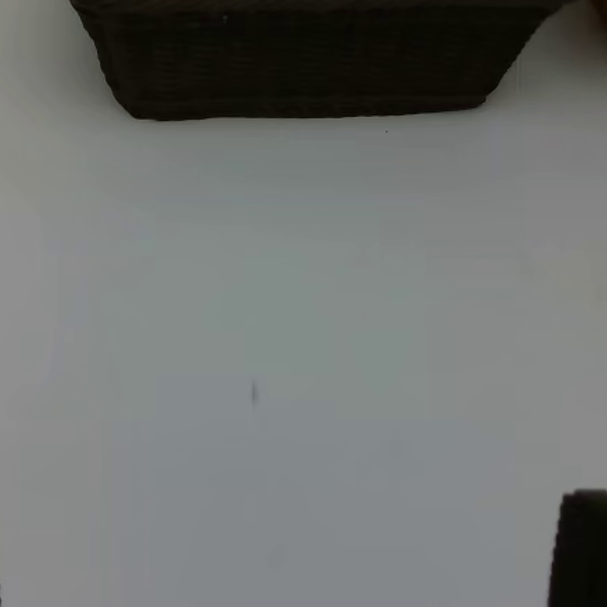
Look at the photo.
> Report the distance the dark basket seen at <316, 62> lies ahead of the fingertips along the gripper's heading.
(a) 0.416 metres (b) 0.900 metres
(a)
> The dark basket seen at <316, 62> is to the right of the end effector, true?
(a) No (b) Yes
(b)
